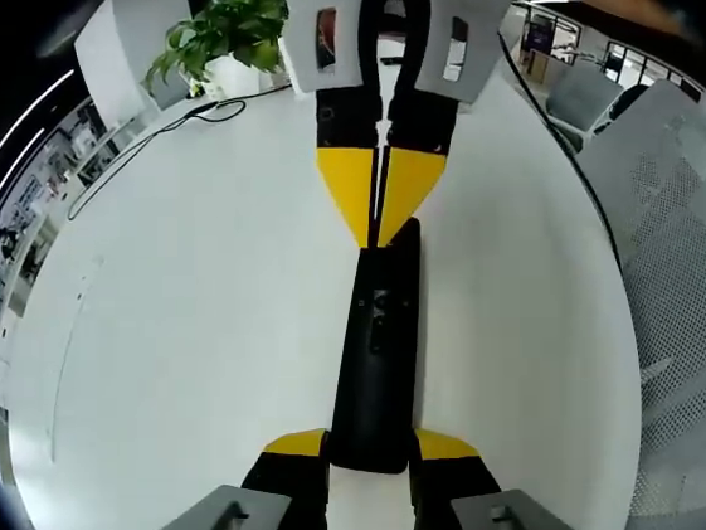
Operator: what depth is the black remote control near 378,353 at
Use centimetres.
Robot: 12.5 centimetres
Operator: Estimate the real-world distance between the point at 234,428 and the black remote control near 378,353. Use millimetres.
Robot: 98 millimetres
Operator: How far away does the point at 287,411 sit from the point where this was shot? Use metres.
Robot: 0.129 metres
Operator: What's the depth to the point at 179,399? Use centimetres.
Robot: 13.6 centimetres
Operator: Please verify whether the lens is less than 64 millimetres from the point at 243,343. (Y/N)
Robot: N
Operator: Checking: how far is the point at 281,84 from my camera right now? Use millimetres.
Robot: 482 millimetres
